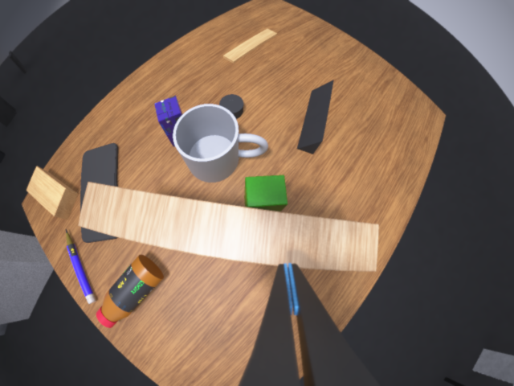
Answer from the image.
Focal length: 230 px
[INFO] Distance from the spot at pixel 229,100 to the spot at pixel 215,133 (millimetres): 56 mm
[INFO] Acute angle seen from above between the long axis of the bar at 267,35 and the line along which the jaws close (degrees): 51°
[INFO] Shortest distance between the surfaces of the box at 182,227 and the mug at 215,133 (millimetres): 52 mm
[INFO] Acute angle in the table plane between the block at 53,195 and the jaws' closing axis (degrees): 22°
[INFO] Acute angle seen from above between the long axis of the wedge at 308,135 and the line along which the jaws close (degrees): 73°
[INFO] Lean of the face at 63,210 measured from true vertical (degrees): 0°
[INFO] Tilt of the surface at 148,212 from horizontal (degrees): 0°
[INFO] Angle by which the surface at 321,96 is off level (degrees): 60°
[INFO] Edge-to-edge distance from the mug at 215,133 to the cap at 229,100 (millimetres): 29 mm
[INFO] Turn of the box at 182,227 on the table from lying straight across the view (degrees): 7°
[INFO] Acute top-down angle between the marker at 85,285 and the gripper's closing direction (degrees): 59°
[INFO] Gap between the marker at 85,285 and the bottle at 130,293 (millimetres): 19 mm
